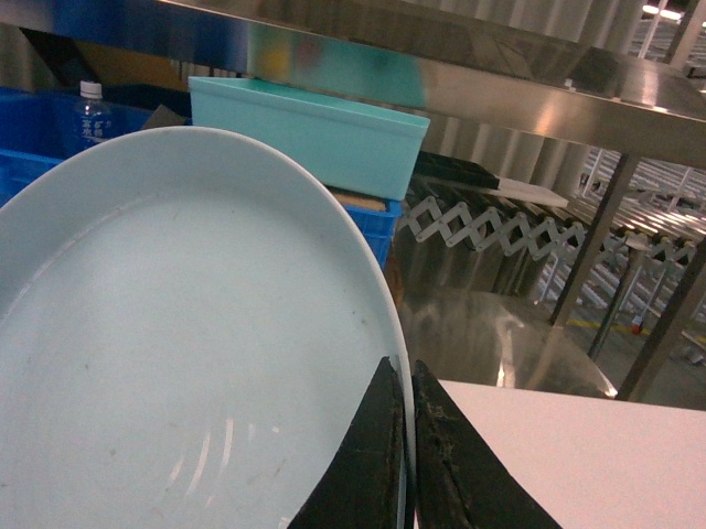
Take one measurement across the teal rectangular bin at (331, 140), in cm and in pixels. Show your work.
Real span ≈ 30.3 cm
Edge pixels: (192, 109), (415, 160)
Apparent span = sqrt((415 - 192)^2 + (160 - 109)^2) = 229 px
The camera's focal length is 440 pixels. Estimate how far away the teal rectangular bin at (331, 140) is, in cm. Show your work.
Distance = focal length * real span / apparent span = 440 * 30.3 / 229 = 58.2 cm
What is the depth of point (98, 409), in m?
0.133
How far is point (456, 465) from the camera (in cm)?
6.9
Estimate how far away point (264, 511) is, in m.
0.107
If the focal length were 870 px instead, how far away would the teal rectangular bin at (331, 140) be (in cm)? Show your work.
Distance = focal length * real span / apparent span = 870 * 30.3 / 229 = 115.1 cm
